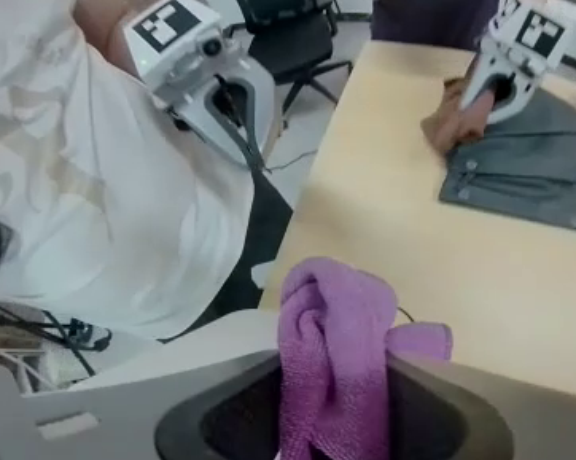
The camera is separated from the spot at pixel x=330, y=183 by 49.4 centimeters.
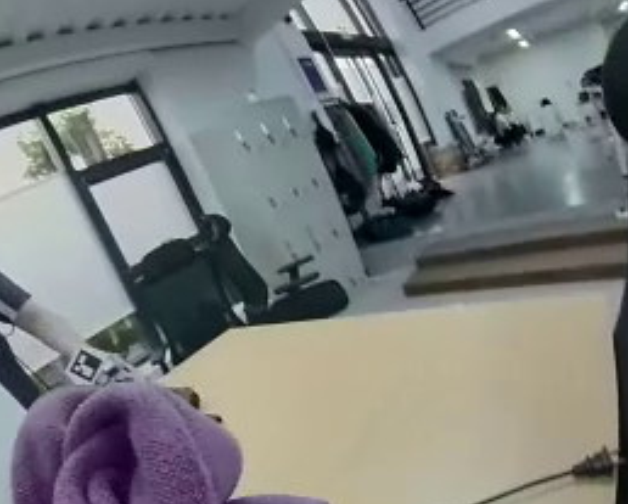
The camera is separated from the spot at pixel x=363, y=415 by 54.7 centimeters.
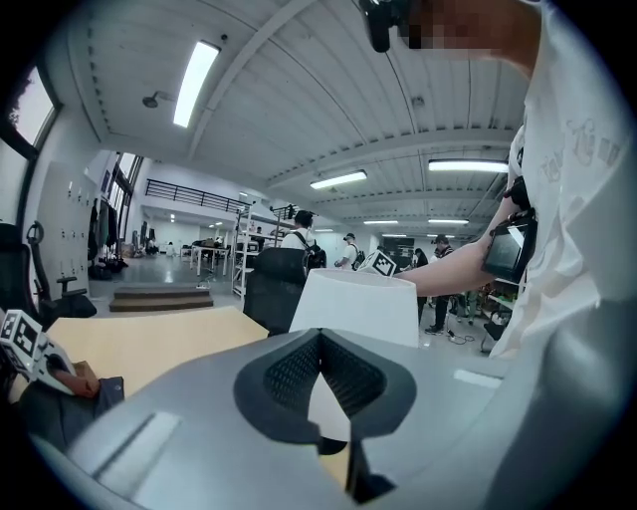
The camera is separated from the spot at pixel x=429, y=153 by 177.8 centimeters.
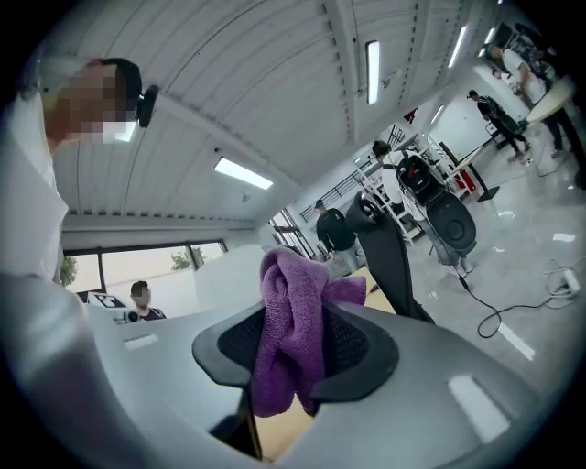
The camera is separated from the spot at pixel x=275, y=125 by 178.2 centimeters.
